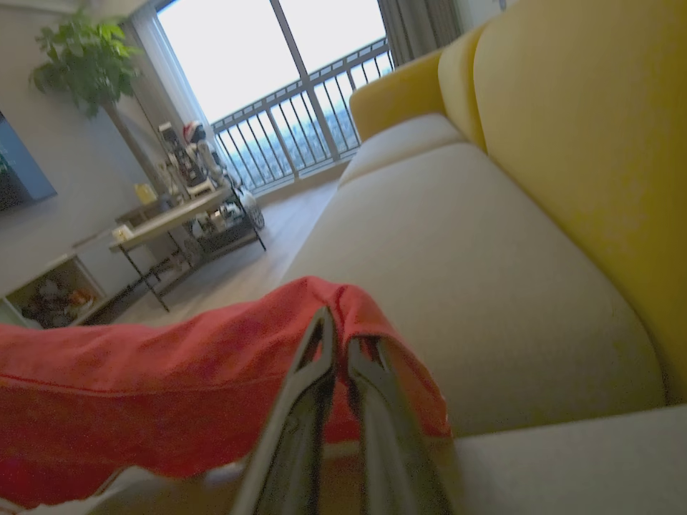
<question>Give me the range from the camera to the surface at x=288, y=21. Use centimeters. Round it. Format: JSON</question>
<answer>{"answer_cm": 334}</answer>
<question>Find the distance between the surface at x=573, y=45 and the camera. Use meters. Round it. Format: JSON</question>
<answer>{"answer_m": 0.48}</answer>
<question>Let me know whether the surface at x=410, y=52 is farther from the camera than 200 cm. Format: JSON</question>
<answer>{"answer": true}</answer>
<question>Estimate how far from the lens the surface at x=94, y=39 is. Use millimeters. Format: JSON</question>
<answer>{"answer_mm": 2718}</answer>
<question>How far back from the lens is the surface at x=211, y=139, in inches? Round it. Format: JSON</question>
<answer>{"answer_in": 146}</answer>
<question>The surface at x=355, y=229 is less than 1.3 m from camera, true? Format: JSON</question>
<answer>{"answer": true}</answer>
